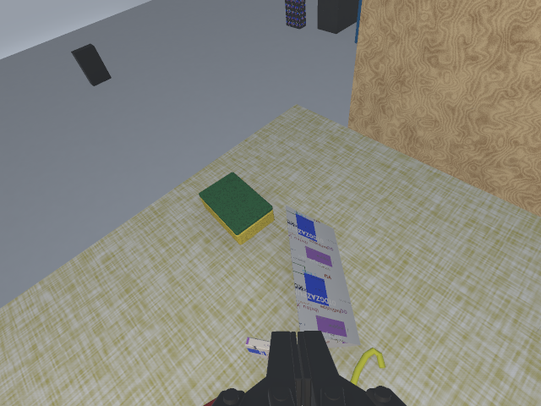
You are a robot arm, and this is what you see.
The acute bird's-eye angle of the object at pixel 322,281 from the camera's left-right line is 87 degrees.
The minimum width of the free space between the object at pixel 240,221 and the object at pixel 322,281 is 26 mm.
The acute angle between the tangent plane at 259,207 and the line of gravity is 90 degrees.
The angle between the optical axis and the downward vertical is 39 degrees.
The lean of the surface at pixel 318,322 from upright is 44 degrees.
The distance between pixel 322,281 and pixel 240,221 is 118 mm.
